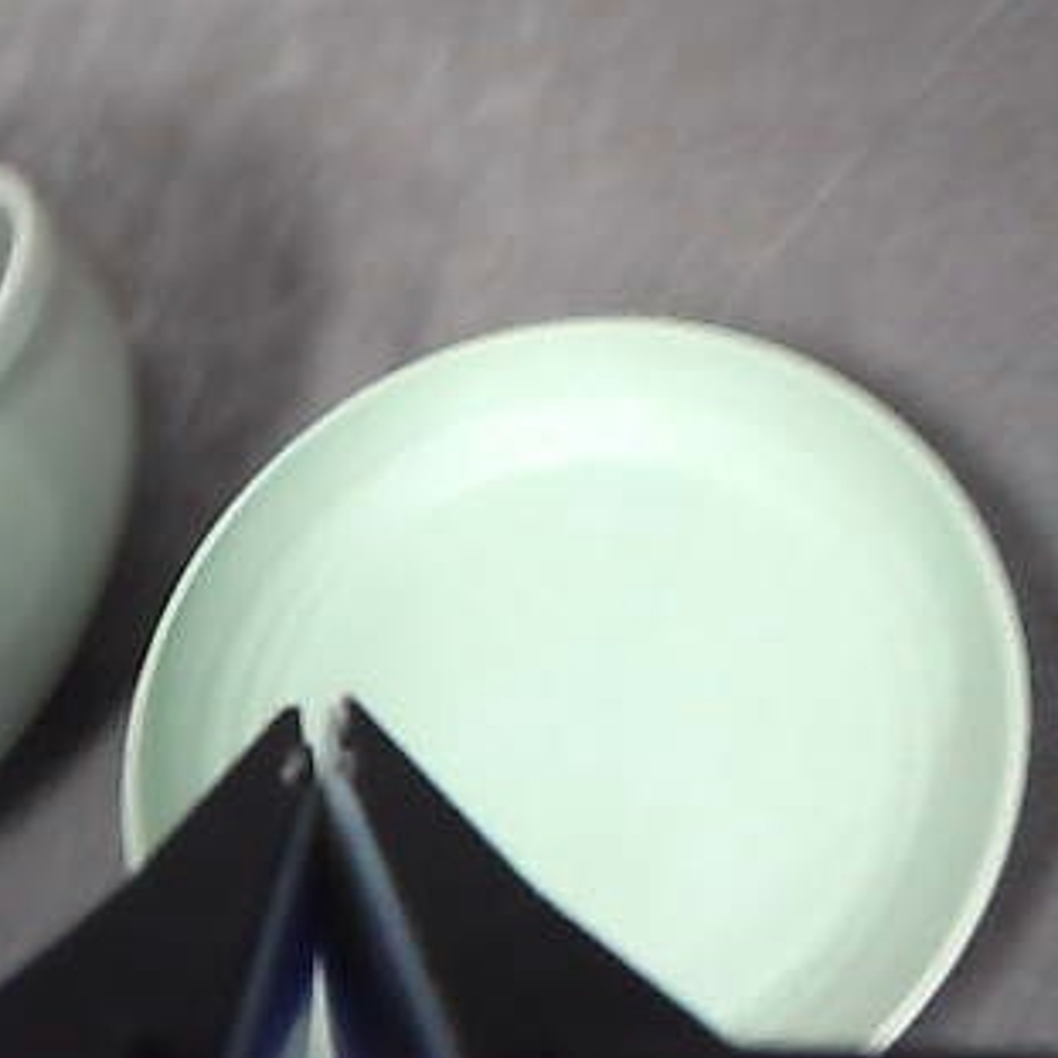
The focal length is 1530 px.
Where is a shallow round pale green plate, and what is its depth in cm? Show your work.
Pixel: (671, 603)
Endpoints: (214, 530), (1022, 772)
Size in the image = √((1022 - 214)² + (772 - 530)²) = 843 px
Real size ≈ 19.5 cm
Distance from the camera = focal length · real size / size in the image = 1530 · 19.5 / 843 = 35.4 cm
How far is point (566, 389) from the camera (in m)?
0.382
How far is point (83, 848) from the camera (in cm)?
39.2
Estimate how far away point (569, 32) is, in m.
0.472
